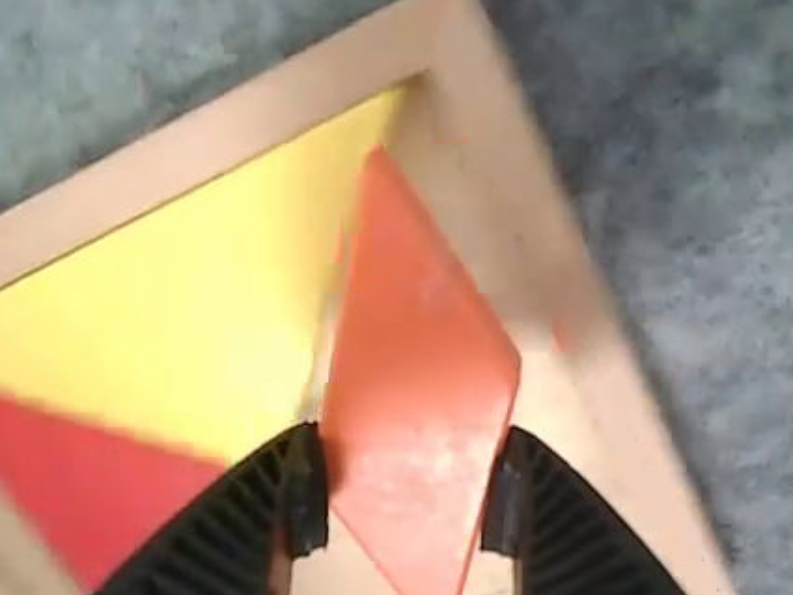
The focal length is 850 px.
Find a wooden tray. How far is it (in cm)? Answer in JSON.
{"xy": [583, 304], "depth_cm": 14.5}
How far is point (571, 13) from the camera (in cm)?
13.1
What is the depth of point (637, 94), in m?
0.134
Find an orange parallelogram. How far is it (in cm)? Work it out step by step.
Location: (418, 381)
Opposite edges: (327, 382), (511, 414)
Size in the image = sqrt((511 - 327)^2 + (414 - 382)^2) = 187 px
Physical size ≈ 2.7 cm
Distance = focal length * physical size / size in the image = 850 * 2.7 / 187 = 12.3 cm
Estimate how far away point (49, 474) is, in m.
0.166
